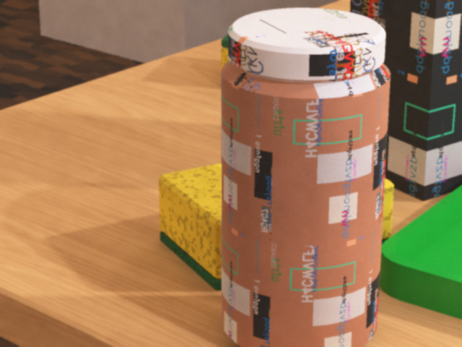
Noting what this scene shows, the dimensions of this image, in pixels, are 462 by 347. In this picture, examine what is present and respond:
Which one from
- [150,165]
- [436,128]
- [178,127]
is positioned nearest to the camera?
[436,128]

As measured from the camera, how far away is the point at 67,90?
0.925 m

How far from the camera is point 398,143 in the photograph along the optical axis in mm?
740

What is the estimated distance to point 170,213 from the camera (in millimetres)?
663

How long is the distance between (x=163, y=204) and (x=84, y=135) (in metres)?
0.184

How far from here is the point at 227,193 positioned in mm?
550

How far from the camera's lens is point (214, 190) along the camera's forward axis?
2.131ft

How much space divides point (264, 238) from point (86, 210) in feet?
0.686

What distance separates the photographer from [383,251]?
62.7cm

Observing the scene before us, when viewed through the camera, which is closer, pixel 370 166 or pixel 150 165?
pixel 370 166

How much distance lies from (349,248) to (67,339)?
15.4 cm

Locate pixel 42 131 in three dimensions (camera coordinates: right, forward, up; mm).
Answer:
(-128, 844, 28)

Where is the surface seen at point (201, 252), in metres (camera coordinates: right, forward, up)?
(-0.015, 0.636, -0.040)

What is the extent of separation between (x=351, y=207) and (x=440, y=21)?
201mm

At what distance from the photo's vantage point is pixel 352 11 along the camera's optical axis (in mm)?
747

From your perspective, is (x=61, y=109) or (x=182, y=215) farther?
(x=61, y=109)

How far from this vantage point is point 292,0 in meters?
4.036

